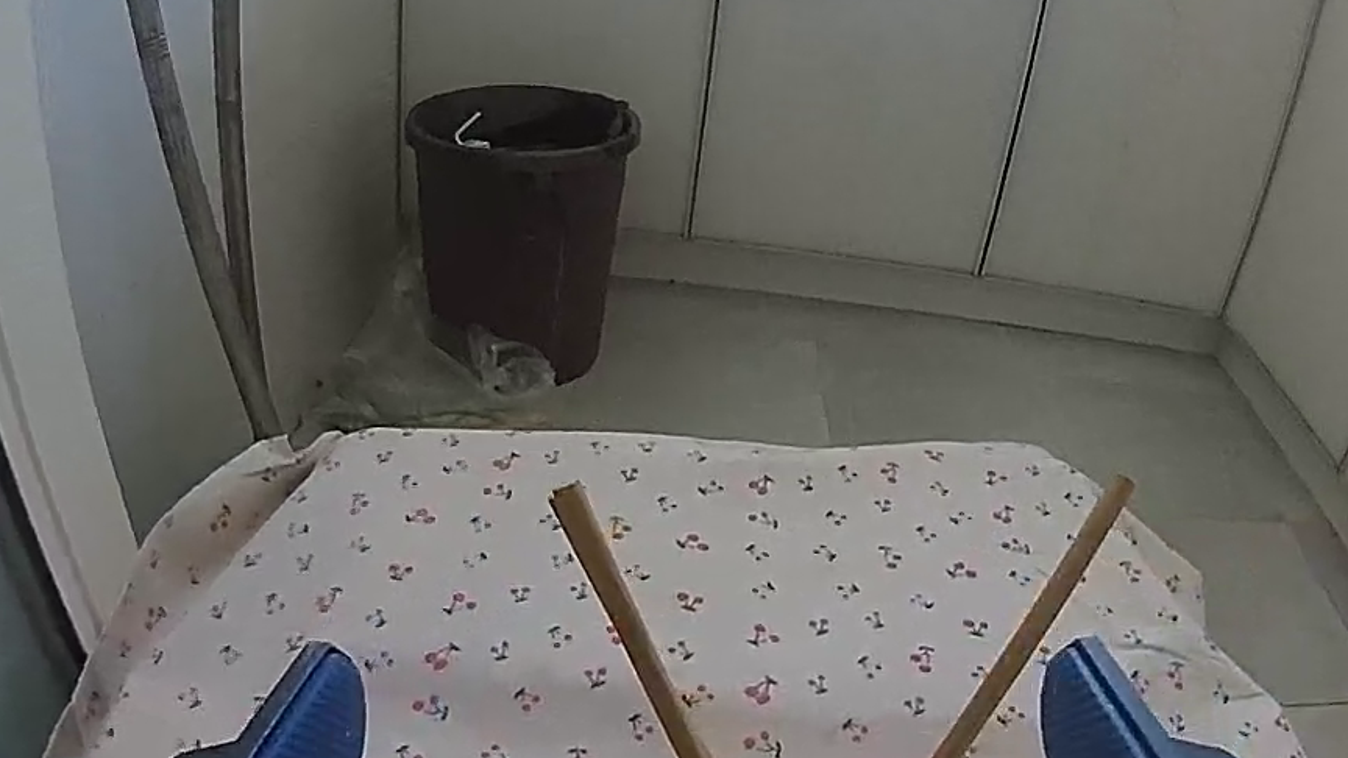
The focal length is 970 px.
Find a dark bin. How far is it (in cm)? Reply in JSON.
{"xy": [514, 169], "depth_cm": 92.9}
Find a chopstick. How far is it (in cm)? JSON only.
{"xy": [582, 527], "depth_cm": 25.7}
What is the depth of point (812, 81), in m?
1.151
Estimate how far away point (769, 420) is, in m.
1.108
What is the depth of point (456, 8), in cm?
110.4
